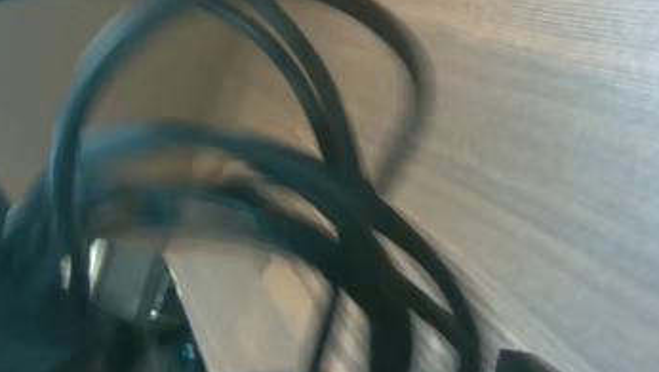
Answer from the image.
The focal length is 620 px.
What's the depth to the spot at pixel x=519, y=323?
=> 32.4 cm
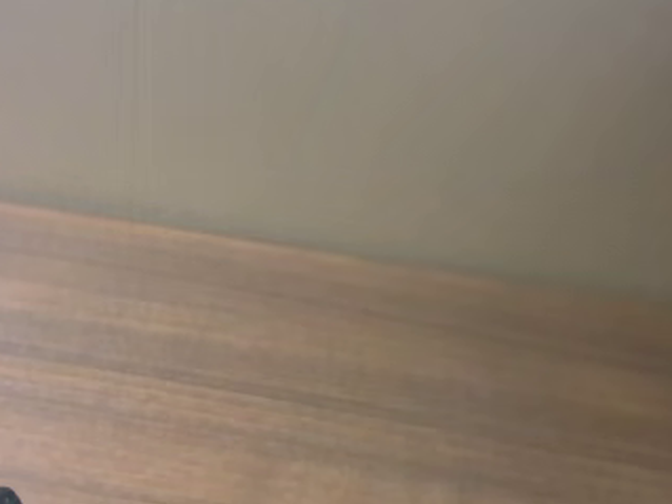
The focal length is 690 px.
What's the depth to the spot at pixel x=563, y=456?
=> 40.2 cm
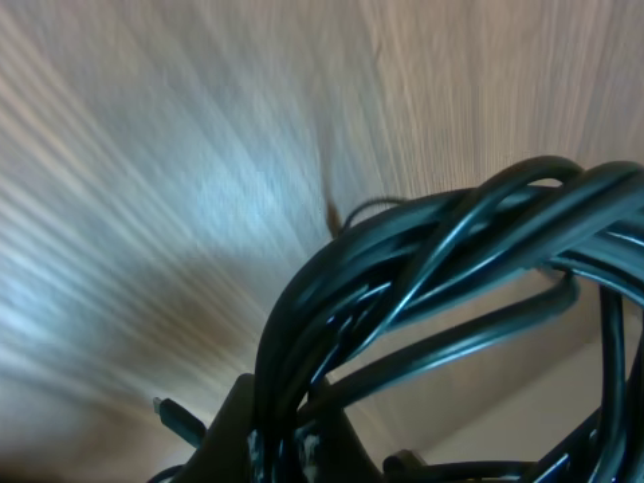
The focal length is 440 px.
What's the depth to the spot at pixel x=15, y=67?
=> 14.3 cm
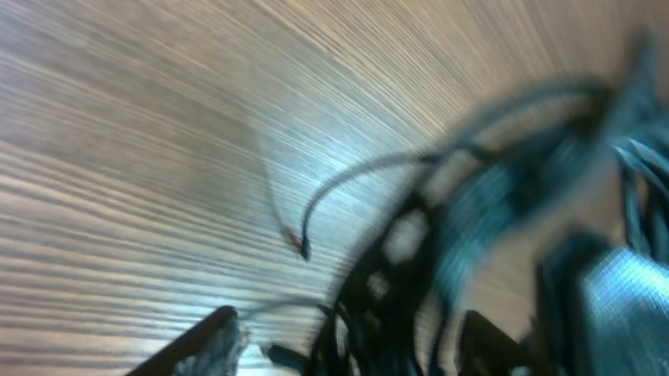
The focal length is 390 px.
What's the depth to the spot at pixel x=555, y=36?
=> 40.2 cm
